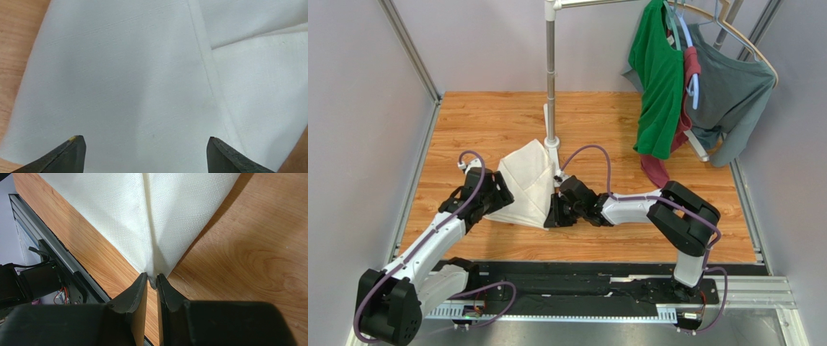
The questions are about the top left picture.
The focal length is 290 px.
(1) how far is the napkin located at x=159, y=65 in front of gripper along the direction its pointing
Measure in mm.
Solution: Approx. 68 mm.
